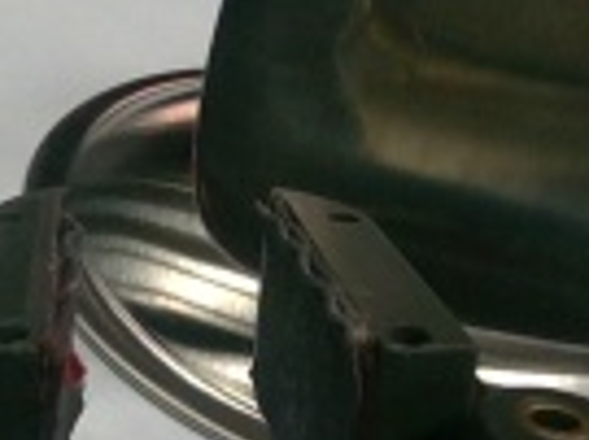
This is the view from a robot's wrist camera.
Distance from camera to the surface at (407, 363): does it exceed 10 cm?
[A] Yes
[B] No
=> [B]
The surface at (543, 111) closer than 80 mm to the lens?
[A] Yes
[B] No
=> [B]
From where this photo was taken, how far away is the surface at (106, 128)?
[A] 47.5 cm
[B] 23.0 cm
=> [B]
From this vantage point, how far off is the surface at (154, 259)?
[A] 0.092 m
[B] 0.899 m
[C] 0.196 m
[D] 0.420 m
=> [C]
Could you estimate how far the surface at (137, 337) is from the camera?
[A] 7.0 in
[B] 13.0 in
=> [A]
